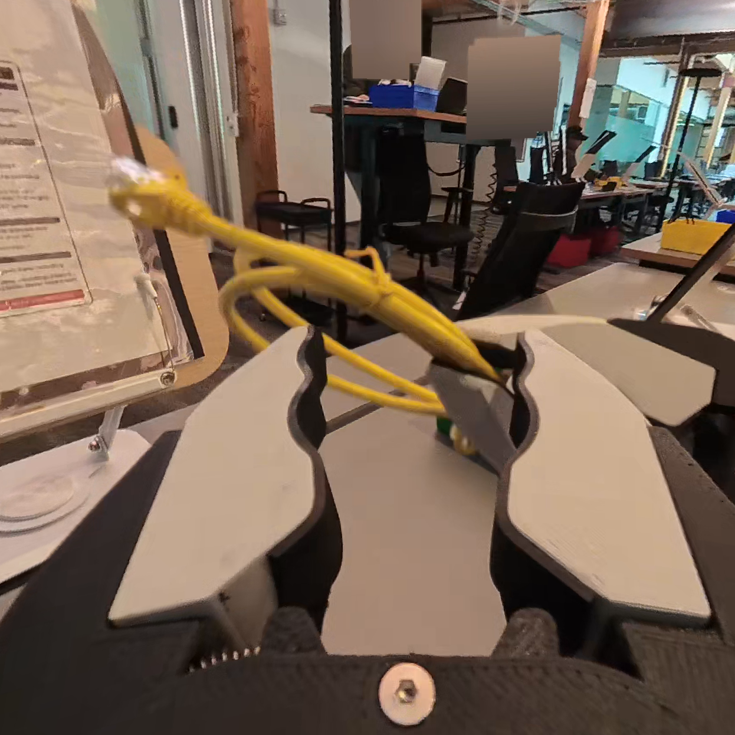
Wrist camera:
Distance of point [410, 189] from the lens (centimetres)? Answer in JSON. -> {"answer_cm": 306.1}
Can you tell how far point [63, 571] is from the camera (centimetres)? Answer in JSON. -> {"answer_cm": 7.1}
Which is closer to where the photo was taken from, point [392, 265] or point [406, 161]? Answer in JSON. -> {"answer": "point [406, 161]"}
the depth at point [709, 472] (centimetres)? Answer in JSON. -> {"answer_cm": 14.6}
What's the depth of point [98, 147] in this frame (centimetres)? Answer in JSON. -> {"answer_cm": 41.4}
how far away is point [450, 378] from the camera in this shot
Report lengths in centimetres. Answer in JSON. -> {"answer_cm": 14.9}
